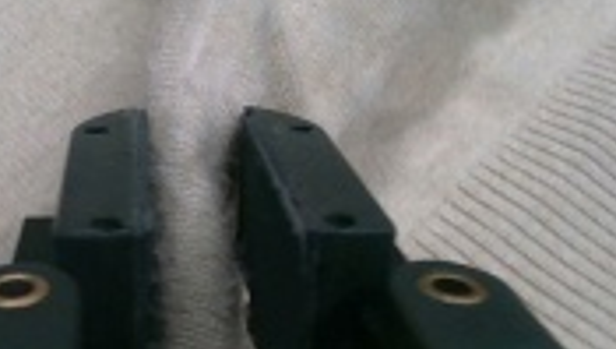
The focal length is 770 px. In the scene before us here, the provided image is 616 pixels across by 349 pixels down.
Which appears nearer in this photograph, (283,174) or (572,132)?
(283,174)

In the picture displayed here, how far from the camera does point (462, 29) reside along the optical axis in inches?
7.04

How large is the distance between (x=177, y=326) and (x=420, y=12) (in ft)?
0.315

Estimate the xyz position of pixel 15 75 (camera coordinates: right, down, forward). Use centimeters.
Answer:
(-5.4, -1.9, 13.6)

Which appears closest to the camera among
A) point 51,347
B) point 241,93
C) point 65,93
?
point 51,347

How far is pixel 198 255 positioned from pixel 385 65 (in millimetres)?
71

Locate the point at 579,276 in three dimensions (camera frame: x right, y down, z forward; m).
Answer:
(0.048, 0.019, 0.151)

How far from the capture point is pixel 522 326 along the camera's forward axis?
0.247 ft

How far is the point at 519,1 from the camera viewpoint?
19.5cm

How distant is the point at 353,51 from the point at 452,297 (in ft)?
0.247

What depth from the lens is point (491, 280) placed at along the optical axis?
8.3 centimetres

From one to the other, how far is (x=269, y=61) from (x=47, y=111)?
41 millimetres

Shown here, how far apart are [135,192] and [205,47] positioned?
35 mm

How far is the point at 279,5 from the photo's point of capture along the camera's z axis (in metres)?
0.133

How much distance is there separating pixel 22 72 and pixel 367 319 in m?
0.088

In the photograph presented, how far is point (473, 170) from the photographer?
0.158 meters

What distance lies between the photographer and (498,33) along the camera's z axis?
0.186 m

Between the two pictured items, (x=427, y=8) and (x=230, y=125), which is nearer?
(x=230, y=125)

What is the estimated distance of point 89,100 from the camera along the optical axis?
0.135m

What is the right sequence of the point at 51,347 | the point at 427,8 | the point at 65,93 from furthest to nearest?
the point at 427,8 > the point at 65,93 > the point at 51,347

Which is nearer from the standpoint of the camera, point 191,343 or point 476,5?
point 191,343

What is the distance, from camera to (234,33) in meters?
0.118

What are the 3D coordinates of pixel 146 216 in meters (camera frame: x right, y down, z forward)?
(-0.018, 0.005, 0.081)
